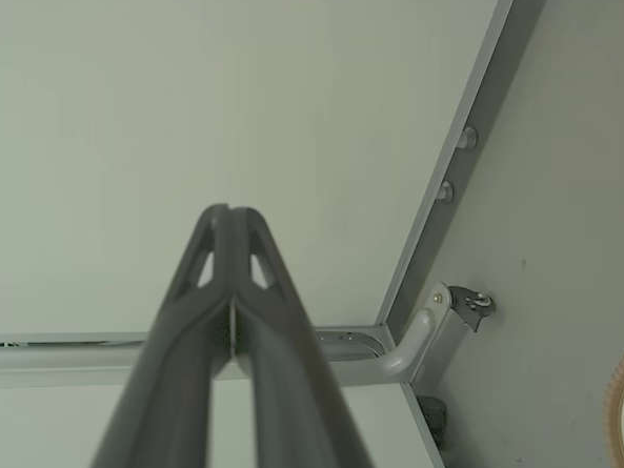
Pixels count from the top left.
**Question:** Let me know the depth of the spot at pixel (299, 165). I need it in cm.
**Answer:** Looking through the camera, the spot at pixel (299, 165) is about 70.8 centimetres away.

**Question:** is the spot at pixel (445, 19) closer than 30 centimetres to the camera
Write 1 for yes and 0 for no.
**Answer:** 0

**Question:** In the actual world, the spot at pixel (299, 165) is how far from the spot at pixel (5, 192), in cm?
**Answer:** The real-world distance between the spot at pixel (299, 165) and the spot at pixel (5, 192) is approximately 39.8 centimetres.

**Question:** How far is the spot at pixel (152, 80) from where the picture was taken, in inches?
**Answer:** The camera is separated from the spot at pixel (152, 80) by 22.9 inches.

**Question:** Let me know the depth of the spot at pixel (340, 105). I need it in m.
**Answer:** The z-distance from the camera to the spot at pixel (340, 105) is 0.662 metres.

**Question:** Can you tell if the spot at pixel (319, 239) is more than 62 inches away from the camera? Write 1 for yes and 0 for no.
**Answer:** 0

